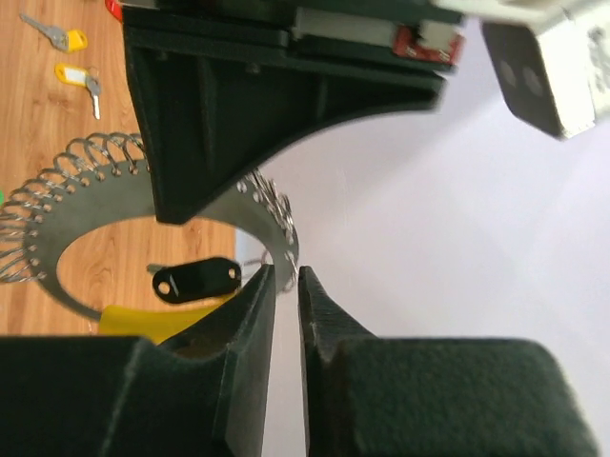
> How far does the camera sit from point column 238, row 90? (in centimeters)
approximately 12.5 cm
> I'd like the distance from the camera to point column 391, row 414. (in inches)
approximately 1.2 in
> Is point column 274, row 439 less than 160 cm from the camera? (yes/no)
yes
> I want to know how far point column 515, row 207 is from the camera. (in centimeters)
approximately 66.9 cm
